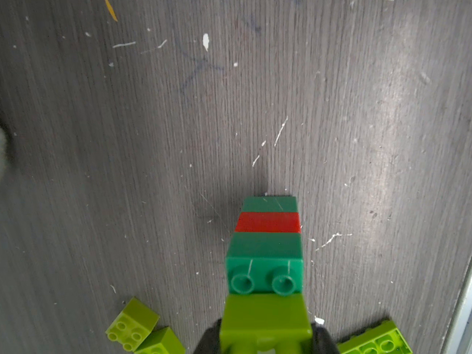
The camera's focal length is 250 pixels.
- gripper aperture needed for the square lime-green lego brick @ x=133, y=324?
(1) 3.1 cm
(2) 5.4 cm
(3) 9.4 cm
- 1
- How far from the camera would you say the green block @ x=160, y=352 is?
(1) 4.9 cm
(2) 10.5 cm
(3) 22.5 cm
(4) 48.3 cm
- 3
